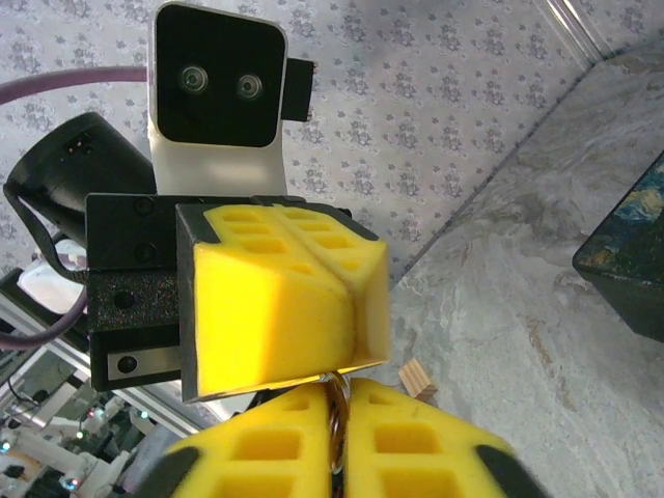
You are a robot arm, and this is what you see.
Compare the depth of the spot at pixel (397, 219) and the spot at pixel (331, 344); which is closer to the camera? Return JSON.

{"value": "spot at pixel (331, 344)"}

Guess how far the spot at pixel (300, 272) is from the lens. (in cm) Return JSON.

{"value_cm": 8.5}

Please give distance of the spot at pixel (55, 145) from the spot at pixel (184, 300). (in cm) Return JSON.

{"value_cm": 12.7}

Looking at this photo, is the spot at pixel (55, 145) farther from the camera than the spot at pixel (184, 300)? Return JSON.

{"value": true}

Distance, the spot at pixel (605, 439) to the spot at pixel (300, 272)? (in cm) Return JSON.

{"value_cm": 31.9}

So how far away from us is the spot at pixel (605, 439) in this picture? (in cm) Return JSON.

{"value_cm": 29.1}

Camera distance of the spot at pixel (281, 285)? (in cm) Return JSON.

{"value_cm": 8.0}

